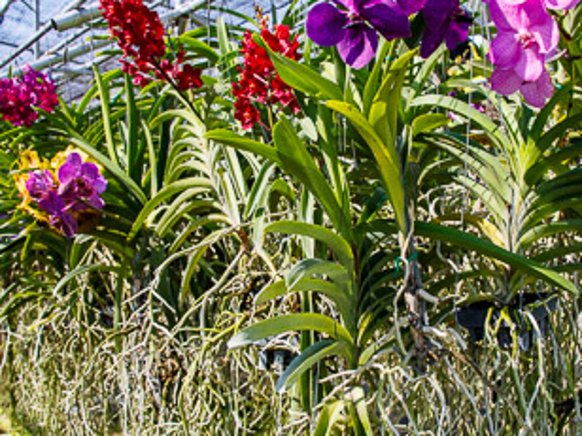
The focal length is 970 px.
The true length of the black plastic pot at (509, 319), not its pixel size, is 113mm.
From the viewpoint of this photo, the strap-shaped leaf at (494, 253) is 1018mm away.
